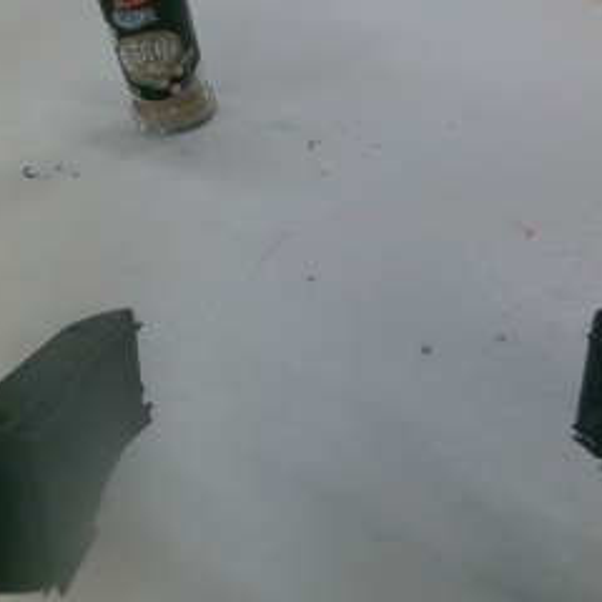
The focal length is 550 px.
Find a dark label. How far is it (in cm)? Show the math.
Position in the image: (164, 81)
Edges: (115, 54), (193, 35)
Span in the image = √((193 − 115)² + (54 − 35)²) = 80 px
Physical span ≈ 3.5 cm
Distance = focal length × physical span / span in the image = 550 × 3.5 / 80 = 24.1 cm
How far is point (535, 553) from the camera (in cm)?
11.5
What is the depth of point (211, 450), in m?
0.14
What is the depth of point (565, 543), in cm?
11.6
